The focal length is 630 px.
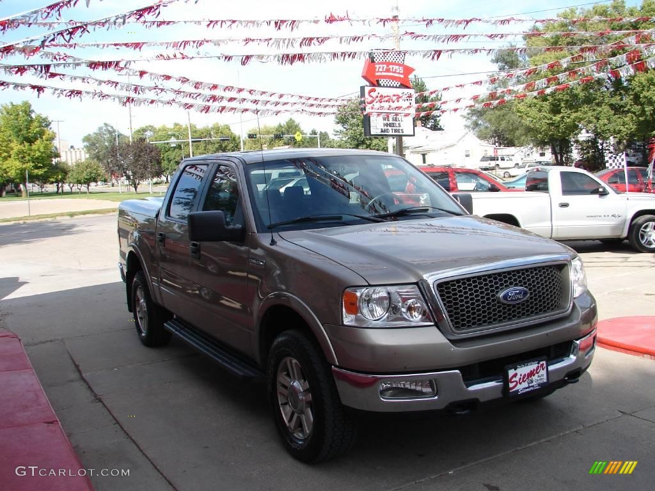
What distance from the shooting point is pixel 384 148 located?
143 ft

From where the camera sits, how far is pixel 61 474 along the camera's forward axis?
132 inches

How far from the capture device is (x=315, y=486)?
365 centimetres

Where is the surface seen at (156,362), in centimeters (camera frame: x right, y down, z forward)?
(-171, 117, 631)

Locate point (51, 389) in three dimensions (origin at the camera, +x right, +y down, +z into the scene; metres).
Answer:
(-2.45, 1.28, 5.60)

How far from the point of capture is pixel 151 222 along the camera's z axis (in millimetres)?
6426

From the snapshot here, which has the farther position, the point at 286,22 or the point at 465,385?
the point at 286,22

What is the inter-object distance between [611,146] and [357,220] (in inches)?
1288

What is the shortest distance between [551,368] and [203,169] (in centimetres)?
343

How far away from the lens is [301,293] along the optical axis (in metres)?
3.77

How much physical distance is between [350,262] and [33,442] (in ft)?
7.19

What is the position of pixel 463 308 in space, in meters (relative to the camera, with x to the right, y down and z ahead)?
(0.75, 0.35, 3.48)

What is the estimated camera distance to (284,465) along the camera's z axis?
395 cm

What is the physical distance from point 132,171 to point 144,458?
56846 millimetres

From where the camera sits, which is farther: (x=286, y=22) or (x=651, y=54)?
(x=651, y=54)

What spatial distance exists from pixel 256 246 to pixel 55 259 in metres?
12.5

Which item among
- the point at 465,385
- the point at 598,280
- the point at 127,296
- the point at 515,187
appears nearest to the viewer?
the point at 465,385

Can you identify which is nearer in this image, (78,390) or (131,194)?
(78,390)

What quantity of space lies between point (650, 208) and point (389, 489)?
1001cm

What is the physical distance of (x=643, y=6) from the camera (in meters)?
28.4

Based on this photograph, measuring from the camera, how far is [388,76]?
57.5 ft

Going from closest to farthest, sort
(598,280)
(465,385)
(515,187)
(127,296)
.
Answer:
(465,385) < (127,296) < (598,280) < (515,187)

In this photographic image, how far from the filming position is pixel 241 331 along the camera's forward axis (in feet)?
15.0
